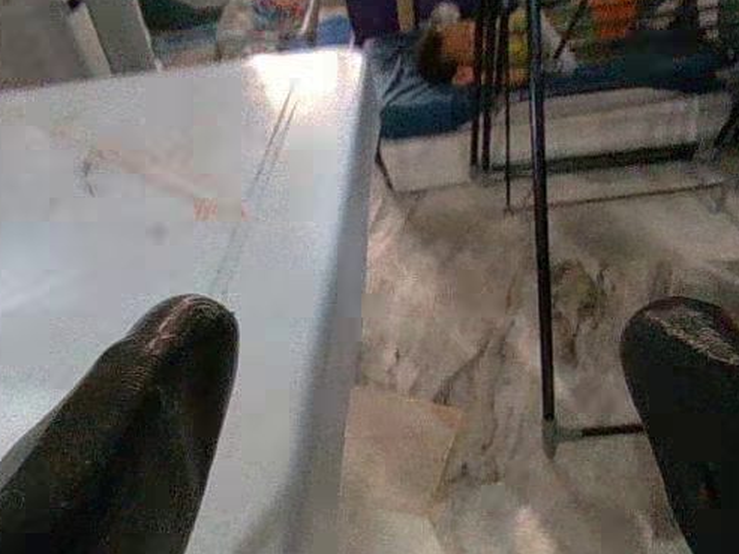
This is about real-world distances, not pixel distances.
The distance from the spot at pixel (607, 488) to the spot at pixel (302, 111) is 784 millimeters.
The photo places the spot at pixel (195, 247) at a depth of 258 millimeters.
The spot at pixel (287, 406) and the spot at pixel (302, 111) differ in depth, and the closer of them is the spot at pixel (287, 406).
